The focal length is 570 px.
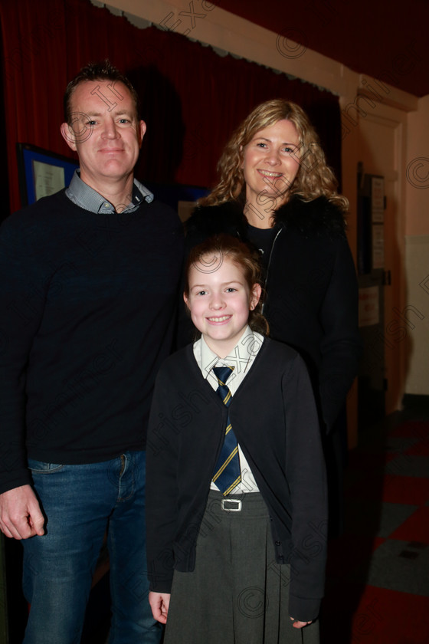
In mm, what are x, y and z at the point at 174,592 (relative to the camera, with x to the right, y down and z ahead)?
(-94, 629, 1328)

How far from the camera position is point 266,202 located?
1.62m

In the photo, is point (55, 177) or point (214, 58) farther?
point (214, 58)

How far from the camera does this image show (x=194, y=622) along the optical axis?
1312 millimetres

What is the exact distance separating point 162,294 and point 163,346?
0.15 m

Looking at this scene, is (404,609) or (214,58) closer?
(404,609)

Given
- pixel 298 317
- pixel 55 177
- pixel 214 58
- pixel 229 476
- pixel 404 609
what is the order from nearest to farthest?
1. pixel 229 476
2. pixel 298 317
3. pixel 55 177
4. pixel 404 609
5. pixel 214 58

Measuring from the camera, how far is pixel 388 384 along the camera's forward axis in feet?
17.7

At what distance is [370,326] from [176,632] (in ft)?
13.4

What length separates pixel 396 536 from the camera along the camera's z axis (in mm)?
3029

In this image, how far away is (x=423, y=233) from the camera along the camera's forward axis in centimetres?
551

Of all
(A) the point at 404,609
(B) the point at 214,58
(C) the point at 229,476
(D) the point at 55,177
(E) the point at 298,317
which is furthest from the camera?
(B) the point at 214,58

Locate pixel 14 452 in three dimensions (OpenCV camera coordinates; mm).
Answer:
(-472, 308, 1343)

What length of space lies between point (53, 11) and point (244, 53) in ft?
4.80

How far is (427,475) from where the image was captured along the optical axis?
3861 millimetres

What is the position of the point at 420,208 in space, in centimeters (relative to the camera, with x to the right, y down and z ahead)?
(199, -110, 552)

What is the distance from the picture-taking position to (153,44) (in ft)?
8.96

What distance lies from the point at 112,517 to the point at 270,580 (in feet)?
1.63

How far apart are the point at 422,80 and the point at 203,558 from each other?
481cm

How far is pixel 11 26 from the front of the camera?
2.09 meters

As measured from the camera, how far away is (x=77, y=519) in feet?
4.67

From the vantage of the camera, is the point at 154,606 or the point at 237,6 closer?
the point at 154,606

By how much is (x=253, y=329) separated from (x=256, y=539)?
20.2 inches
